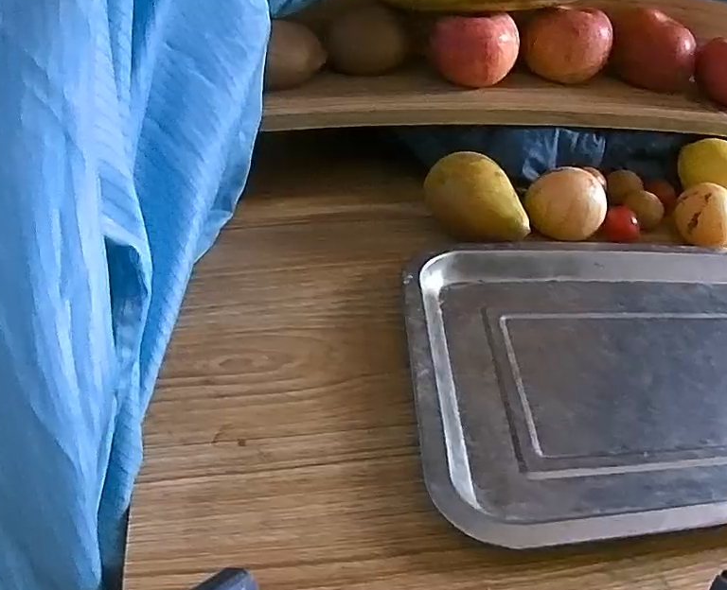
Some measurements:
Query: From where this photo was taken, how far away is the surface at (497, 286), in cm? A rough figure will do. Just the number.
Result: 39
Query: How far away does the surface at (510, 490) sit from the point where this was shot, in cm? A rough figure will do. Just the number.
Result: 28
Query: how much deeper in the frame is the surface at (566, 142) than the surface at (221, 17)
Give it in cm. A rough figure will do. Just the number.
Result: 6
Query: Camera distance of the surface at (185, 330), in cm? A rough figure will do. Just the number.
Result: 37
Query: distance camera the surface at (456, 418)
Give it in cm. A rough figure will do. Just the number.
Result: 31
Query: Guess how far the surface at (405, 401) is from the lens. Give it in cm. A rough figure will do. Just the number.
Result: 32
